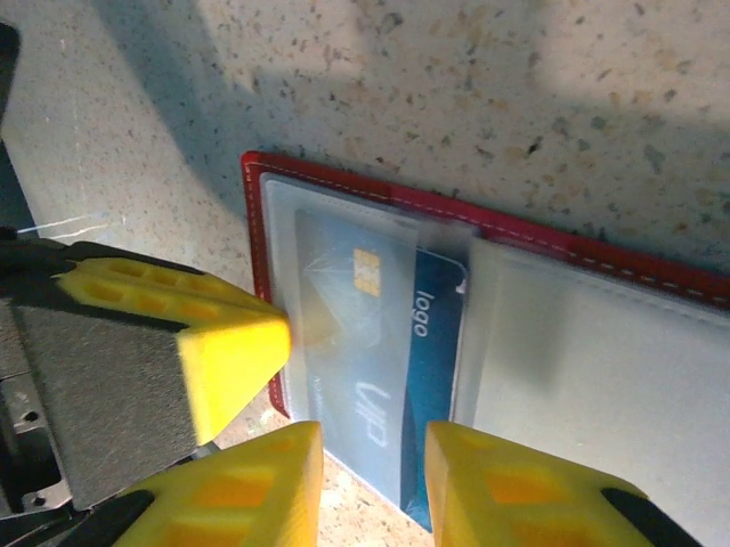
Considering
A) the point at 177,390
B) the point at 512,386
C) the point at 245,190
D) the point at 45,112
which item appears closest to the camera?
the point at 512,386

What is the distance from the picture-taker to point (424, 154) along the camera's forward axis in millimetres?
96

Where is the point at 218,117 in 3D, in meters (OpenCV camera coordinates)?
(-0.050, -0.054, 0.150)

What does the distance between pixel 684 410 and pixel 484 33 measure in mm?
72

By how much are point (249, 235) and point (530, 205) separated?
9.5 centimetres

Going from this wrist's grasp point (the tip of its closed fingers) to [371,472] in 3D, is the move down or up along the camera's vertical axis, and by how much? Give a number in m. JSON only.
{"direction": "down", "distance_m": 0.027}

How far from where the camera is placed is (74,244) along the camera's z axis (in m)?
0.139

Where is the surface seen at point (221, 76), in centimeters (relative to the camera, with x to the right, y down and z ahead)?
(-4.6, -6.4, 14.0)

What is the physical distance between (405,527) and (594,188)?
0.433ft

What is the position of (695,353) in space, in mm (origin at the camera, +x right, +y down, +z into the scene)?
(50, 12, 68)

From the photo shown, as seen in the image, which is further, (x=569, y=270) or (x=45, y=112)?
(x=45, y=112)

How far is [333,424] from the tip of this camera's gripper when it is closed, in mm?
57

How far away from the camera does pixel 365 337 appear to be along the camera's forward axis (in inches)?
4.69

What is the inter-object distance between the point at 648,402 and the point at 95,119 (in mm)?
277

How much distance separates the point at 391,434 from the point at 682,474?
70 millimetres

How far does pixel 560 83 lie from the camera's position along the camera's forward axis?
0.072 m

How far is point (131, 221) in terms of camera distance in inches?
9.96

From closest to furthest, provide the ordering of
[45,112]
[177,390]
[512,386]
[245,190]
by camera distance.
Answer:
[512,386], [177,390], [245,190], [45,112]

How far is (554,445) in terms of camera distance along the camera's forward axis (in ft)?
0.297

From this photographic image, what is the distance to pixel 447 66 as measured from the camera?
0.280ft

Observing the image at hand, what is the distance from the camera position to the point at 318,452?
87mm

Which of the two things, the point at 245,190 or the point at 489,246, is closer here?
the point at 489,246

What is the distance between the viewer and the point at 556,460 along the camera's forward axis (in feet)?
0.231

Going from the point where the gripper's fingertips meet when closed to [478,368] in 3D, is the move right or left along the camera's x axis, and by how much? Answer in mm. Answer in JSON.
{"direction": "right", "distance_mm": 23}

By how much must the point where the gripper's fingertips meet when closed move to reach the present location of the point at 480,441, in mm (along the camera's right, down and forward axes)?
(19, -6, -15)

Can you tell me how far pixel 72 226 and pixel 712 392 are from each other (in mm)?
431

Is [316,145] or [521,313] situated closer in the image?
[521,313]
